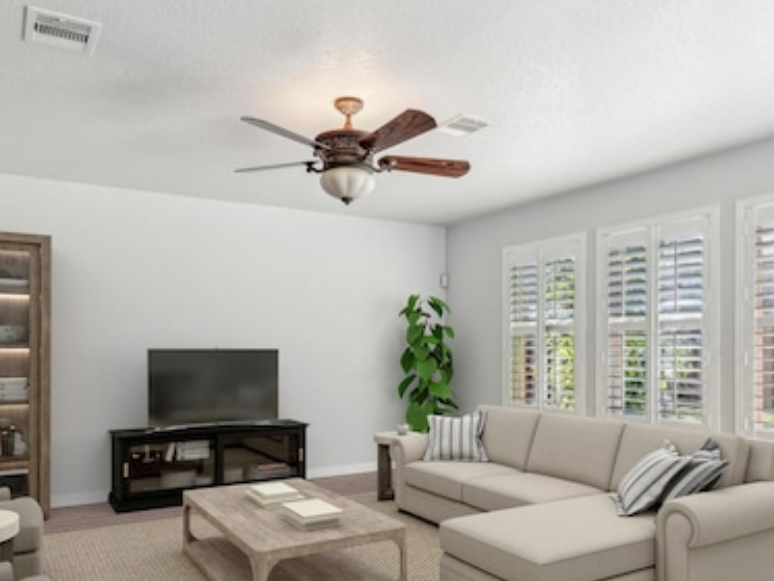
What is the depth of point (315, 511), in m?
3.486
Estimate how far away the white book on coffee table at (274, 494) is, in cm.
397.9
